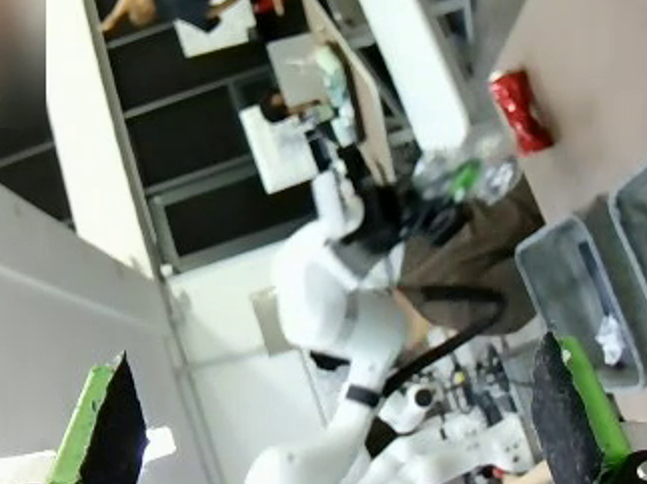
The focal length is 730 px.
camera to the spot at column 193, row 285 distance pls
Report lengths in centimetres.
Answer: approximately 557.0 centimetres
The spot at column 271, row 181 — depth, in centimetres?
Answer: approximately 514.0 centimetres
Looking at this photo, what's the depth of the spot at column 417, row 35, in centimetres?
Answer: approximately 212.6 centimetres
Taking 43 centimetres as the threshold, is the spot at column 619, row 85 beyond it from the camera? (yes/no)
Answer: yes
